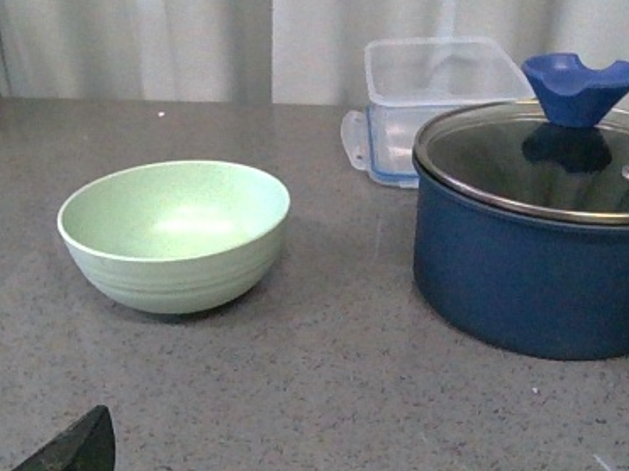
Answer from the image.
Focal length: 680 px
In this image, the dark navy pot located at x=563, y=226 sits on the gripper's right.
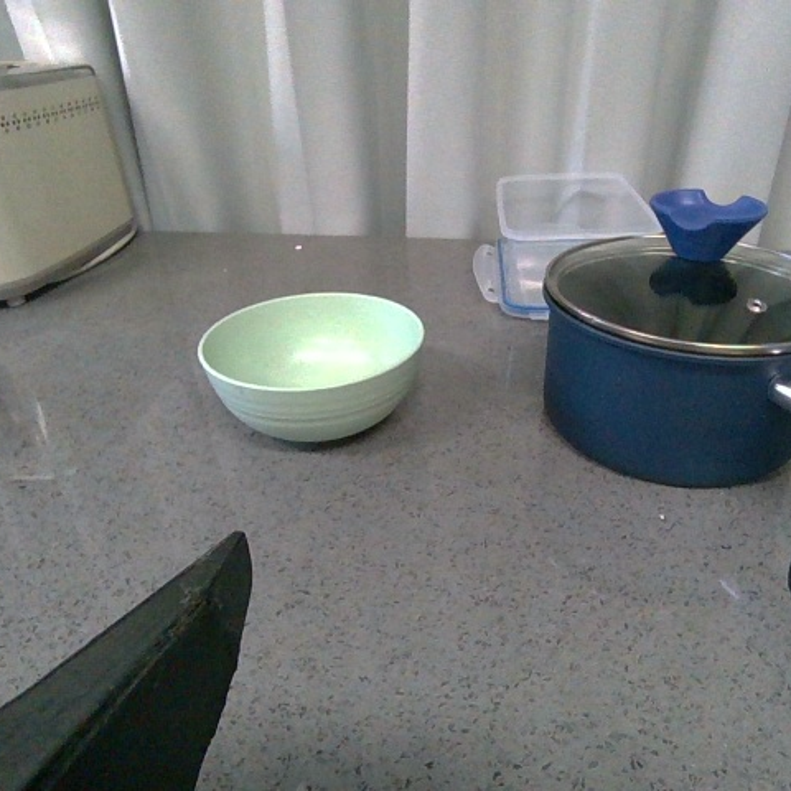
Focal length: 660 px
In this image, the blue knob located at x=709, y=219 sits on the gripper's right.
